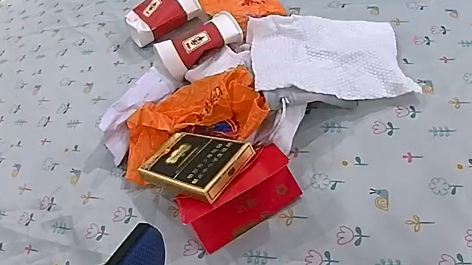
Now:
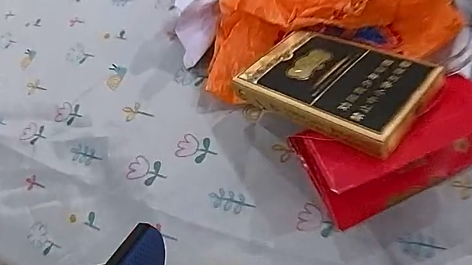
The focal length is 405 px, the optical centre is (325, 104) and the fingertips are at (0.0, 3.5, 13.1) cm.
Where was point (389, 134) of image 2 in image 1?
[208, 189]
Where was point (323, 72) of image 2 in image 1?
[183, 157]
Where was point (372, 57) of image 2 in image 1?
[212, 143]
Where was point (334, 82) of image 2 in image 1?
[188, 162]
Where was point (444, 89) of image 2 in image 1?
[255, 156]
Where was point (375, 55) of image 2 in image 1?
[214, 141]
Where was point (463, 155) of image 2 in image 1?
[283, 196]
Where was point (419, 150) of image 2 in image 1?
[232, 197]
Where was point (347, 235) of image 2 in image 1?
[213, 256]
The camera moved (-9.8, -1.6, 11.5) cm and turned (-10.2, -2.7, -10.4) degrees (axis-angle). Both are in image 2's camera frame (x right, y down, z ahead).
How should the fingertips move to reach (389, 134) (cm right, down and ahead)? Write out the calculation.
Match in image 1: (208, 189)
Lens distortion: small
Corrected for the turn = (208, 189) rotated by (10.2, 2.7, 10.4) degrees = (224, 95)
Disparity in x = 224 - 389 = -165 px
Pixels from centre = 224 - 325 = -101 px
Depth = (focal length * move right - pixels from centre * move ahead) / disparity = (405 * (-9.8) - (-101) * 11.5) / (-165) = (-3969 - (-1161.5)) / (-165) = -2807.5 / (-165) = 17.0 cm
Right of the camera = (x - centre x) * depth / focal length = (389 - 325) * 17.0 / 405 = 2.7 cm
Down from the camera = (y - centre y) * depth / focal length = (134 - 104) * 17.0 / 405 = 1.3 cm
From the fingertips = (right, down, depth) - fingertips = (2.7, 1.3, 17.0) - (0.0, 3.5, 13.1) = (2.7, -2.2, 3.9) cm
Would the fingertips close on that exact spot? no
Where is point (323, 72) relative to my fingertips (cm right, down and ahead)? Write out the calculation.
Match in image 1: (183, 157)
Lens distortion: too large to triangulate
Estimated depth: about 19.9 cm
Right of the camera = (x - centre x) * depth / focal length = (323 - 325) * 19.9 / 405 = -0.1 cm
Down from the camera = (y - centre y) * depth / focal length = (72 - 104) * 19.9 / 405 = -1.6 cm
From the fingertips = (right, down, depth) - fingertips = (-0.1, -1.6, 19.9) - (0.0, 3.5, 13.1) = (-0.1, -5.1, 6.8) cm
Would the fingertips close on that exact spot? no
